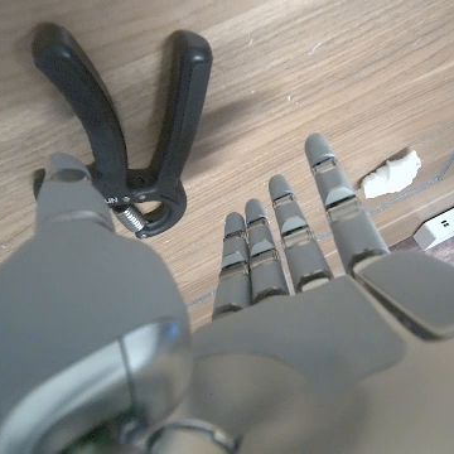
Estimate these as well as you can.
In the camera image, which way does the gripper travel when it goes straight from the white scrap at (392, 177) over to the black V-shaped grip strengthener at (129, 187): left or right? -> Left
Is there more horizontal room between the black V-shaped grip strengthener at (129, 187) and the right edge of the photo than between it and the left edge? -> Yes
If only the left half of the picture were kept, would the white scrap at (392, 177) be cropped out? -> Yes
